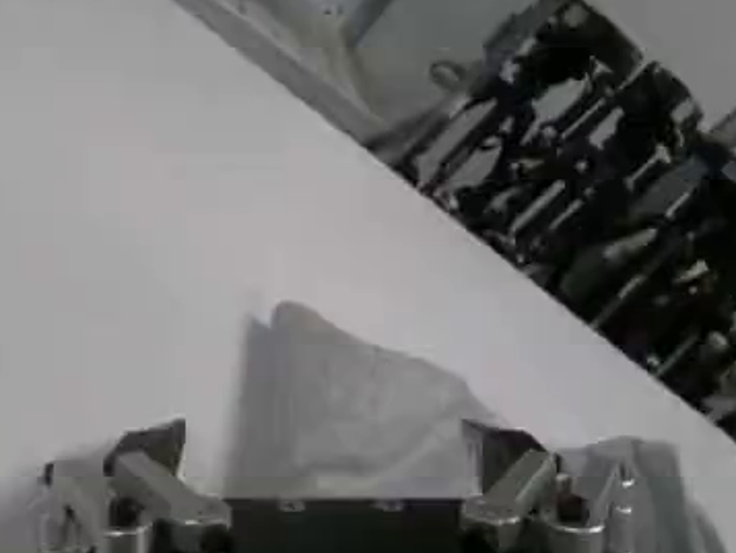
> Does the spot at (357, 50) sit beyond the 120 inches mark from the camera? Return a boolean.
false
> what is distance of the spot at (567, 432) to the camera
20.2 inches
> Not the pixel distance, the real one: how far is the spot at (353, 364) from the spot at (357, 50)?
38.5 inches
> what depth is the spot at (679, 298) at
62.4 inches
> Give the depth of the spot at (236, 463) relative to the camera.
9.6 inches
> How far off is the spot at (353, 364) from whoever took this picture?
13.9 inches
